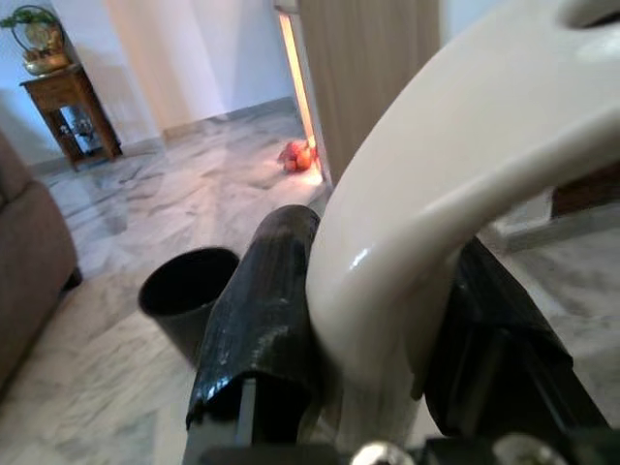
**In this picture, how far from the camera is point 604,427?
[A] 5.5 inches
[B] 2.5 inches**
[B]

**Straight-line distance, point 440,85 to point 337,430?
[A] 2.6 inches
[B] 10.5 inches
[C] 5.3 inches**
[A]

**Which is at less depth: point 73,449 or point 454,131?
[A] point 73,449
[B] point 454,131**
[B]

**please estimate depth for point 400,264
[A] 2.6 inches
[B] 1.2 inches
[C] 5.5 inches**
[A]

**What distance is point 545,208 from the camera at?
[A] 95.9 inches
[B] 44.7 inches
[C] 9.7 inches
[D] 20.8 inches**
[B]

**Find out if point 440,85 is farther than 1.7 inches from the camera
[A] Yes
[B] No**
[A]

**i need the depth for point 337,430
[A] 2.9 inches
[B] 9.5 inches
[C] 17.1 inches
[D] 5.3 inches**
[A]

